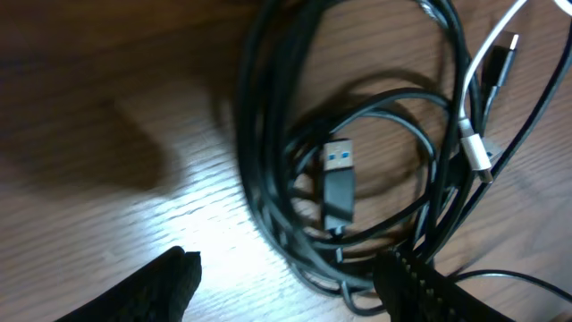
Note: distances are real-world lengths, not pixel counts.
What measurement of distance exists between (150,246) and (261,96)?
0.253 ft

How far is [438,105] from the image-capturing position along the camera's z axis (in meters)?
0.148

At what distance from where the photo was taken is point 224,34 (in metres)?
0.103

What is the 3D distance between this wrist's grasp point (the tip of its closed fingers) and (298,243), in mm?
41

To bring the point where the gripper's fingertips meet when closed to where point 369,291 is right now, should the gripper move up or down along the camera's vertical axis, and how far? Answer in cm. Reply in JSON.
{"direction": "down", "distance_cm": 4.7}

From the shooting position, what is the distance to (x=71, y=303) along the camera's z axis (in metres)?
0.117

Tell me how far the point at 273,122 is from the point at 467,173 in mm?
113

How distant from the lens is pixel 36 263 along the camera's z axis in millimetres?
107

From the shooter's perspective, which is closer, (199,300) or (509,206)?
(199,300)

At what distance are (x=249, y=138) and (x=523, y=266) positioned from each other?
0.870ft

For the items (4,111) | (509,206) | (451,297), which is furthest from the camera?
(509,206)

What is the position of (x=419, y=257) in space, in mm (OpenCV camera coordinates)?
(76, 55, 167)

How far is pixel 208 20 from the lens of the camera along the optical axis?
9.9 centimetres

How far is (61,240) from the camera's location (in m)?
0.107

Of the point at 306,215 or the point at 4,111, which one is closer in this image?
the point at 4,111

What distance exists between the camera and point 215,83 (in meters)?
0.107

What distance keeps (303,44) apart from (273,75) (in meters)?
0.017

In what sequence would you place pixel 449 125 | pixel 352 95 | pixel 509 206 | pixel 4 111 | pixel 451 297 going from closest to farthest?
pixel 451 297 → pixel 4 111 → pixel 352 95 → pixel 449 125 → pixel 509 206

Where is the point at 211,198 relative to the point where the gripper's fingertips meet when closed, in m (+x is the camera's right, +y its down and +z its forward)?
(-0.031, -0.018, 0.027)

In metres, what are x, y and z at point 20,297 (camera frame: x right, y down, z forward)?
(-0.101, 0.051, 0.109)

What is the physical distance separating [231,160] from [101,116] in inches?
1.89

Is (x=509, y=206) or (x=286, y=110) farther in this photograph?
(x=509, y=206)

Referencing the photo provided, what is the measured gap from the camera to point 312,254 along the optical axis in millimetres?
136

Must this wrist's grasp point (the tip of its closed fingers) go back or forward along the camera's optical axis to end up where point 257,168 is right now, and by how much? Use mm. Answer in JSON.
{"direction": "forward", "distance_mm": 25}

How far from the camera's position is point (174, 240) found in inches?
4.85

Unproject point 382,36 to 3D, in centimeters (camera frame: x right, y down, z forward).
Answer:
(4.0, -5.3, 12.3)

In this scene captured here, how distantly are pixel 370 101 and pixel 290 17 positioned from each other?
0.161ft
